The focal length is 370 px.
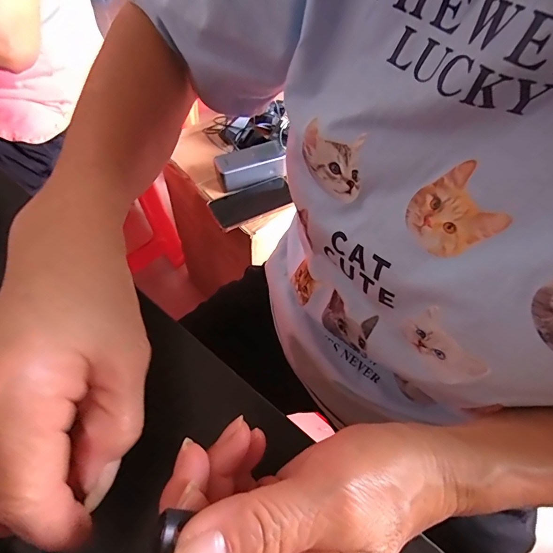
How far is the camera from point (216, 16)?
9.32 inches

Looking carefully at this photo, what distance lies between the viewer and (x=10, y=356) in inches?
4.91

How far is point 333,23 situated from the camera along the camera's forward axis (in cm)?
19.5

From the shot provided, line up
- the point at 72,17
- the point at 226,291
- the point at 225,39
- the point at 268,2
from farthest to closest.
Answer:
the point at 72,17 > the point at 226,291 > the point at 225,39 > the point at 268,2

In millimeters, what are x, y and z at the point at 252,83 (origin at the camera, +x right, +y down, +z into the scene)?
(-17, -142, 270)

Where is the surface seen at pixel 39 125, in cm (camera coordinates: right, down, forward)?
(-41.2, -26.3, 63.9)

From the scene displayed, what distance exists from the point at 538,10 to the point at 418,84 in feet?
0.16

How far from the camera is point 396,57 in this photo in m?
0.18

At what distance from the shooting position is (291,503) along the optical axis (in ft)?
0.41

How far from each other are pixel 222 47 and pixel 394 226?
168mm

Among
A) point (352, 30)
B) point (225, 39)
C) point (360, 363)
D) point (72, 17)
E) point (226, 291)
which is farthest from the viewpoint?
point (72, 17)

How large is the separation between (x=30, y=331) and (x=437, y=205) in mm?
190

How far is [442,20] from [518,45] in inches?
1.51

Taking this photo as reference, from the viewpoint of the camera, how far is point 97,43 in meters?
0.71

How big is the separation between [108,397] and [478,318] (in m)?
0.18

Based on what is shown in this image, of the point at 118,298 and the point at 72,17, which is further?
the point at 72,17

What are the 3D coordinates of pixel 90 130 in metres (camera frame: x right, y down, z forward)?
(-0.113, -0.089, 0.224)

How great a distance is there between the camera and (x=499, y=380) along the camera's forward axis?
199 mm

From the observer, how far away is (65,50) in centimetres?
64.6

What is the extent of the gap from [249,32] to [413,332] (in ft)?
0.71

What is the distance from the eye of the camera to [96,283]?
0.522 ft

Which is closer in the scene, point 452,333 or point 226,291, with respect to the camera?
point 452,333

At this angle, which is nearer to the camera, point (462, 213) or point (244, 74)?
point (462, 213)
